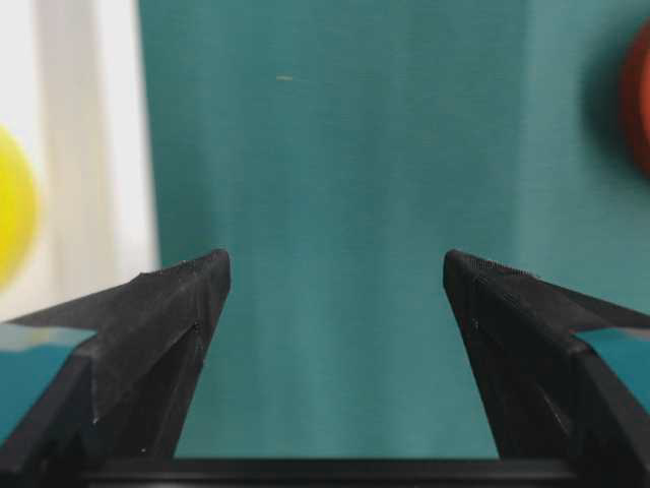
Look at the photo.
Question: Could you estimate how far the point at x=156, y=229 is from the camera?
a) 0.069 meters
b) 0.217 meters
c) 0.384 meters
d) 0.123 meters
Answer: b

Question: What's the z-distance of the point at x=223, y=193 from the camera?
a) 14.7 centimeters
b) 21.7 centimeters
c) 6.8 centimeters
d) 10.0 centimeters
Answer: b

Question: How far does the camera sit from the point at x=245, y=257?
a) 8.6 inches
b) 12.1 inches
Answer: a

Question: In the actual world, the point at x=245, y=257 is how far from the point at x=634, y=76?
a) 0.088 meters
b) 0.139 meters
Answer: b

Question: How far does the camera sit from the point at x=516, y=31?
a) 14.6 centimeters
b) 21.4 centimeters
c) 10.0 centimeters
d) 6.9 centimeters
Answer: b

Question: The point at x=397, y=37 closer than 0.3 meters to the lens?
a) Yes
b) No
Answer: a

